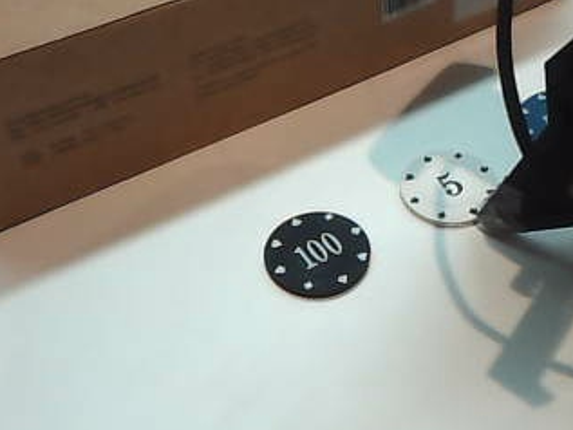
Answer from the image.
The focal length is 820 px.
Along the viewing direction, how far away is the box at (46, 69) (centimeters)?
It's 27.0 cm away.

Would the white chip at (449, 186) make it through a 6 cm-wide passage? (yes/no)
yes

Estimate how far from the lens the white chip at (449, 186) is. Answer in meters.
That's 0.316 m.

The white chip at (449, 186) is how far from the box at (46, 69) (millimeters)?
Roughly 148 mm.

